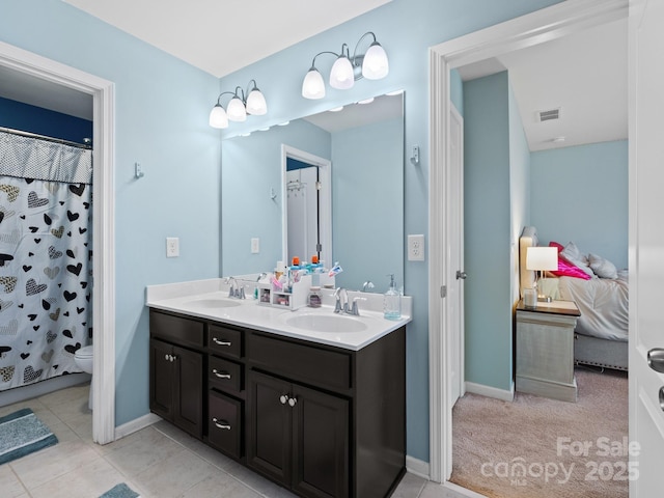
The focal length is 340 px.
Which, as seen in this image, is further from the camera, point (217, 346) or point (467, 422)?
point (467, 422)

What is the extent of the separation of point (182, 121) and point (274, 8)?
991 millimetres

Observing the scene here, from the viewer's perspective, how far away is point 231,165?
2604 mm

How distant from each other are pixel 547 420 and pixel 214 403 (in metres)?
2.15

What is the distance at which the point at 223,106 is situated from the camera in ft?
8.66

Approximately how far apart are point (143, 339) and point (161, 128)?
4.58 ft

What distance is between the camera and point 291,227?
2.24 metres

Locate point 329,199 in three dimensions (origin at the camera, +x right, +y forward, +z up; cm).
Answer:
(-2, 207, 30)

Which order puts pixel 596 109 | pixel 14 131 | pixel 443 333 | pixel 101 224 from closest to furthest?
pixel 443 333 < pixel 101 224 < pixel 14 131 < pixel 596 109

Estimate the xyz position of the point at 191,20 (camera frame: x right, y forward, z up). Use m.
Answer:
(-0.81, 1.98, 1.32)

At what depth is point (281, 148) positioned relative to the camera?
229cm

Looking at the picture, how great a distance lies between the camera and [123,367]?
213cm

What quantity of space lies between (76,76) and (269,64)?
112cm

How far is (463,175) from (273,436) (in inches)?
88.8

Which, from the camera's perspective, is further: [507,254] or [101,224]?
[507,254]

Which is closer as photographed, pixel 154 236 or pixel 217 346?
pixel 217 346

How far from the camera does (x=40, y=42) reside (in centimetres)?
177

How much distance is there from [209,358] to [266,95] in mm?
1735

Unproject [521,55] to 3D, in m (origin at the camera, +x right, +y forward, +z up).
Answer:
(1.30, 2.36, 1.33)

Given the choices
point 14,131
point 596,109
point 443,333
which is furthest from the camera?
point 596,109

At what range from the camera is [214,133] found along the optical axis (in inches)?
103

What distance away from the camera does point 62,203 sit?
279cm

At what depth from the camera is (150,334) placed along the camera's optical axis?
88.1 inches
